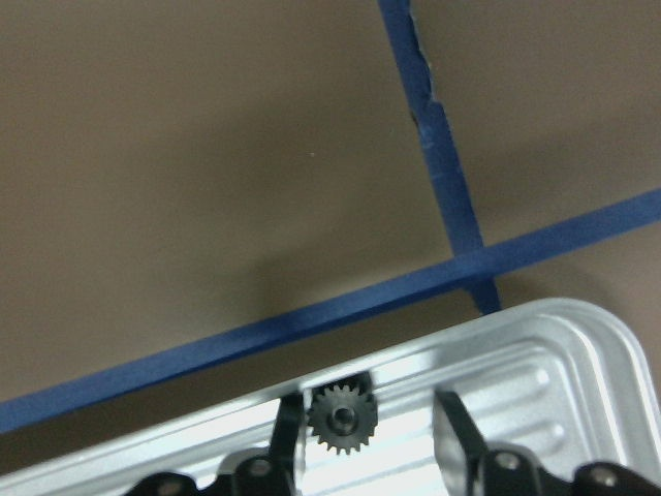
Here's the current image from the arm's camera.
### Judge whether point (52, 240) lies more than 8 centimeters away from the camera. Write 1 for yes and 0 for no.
1

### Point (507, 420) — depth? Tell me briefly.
About 15.9 centimeters from the camera.

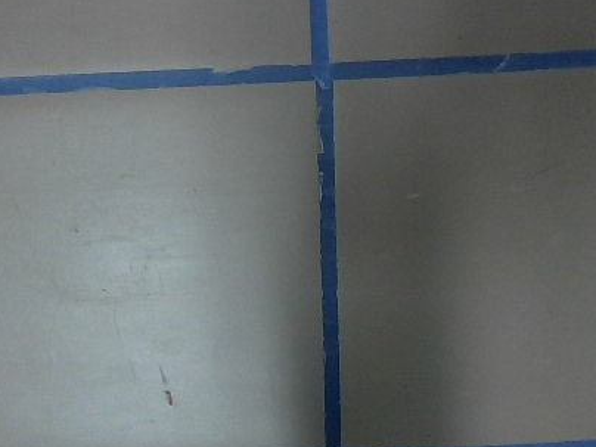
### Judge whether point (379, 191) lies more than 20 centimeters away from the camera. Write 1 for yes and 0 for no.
1

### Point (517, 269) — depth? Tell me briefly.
About 42.4 centimeters from the camera.

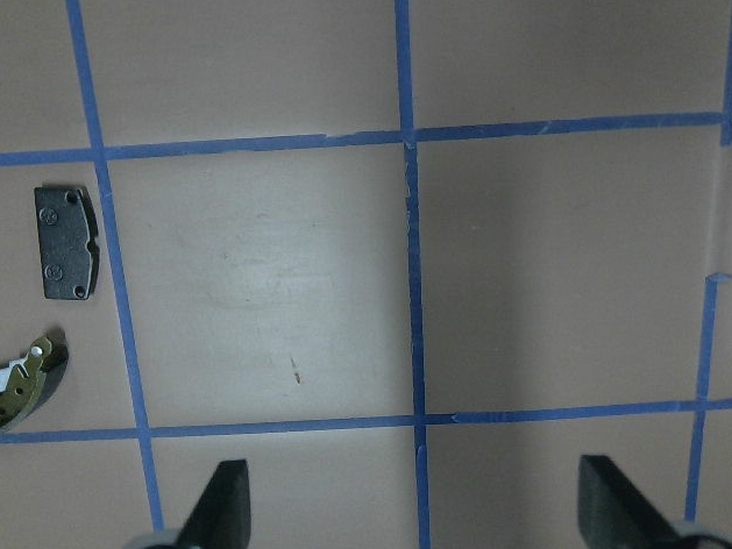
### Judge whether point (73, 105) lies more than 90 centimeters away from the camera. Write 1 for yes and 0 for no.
0

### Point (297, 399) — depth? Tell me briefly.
About 46.5 centimeters from the camera.

